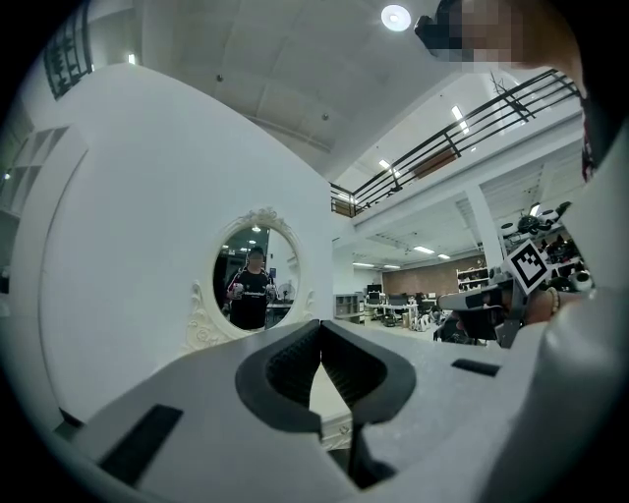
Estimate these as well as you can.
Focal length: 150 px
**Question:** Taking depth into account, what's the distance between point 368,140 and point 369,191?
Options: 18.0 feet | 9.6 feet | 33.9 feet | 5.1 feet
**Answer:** 5.1 feet

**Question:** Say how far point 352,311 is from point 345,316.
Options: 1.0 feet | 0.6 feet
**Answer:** 1.0 feet

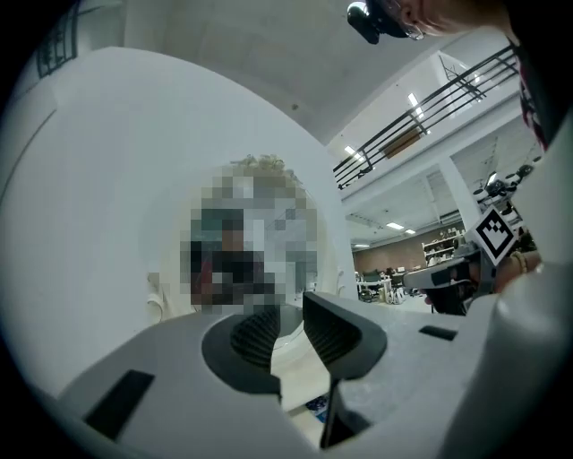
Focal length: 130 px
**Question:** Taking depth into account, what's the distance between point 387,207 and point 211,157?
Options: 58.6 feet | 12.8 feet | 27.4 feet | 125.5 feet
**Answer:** 12.8 feet

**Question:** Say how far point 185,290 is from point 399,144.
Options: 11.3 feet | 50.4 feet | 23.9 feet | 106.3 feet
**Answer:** 11.3 feet

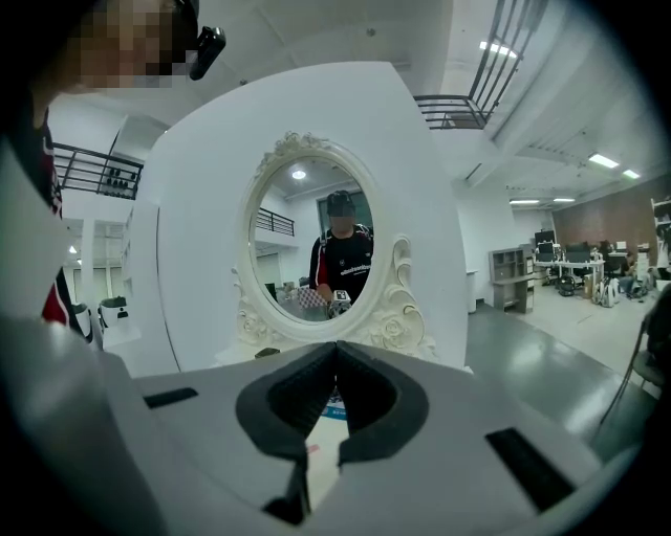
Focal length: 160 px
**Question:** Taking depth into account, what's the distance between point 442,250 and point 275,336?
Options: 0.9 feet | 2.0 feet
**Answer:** 2.0 feet

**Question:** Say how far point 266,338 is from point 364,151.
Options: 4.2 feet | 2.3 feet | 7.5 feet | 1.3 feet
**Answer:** 2.3 feet

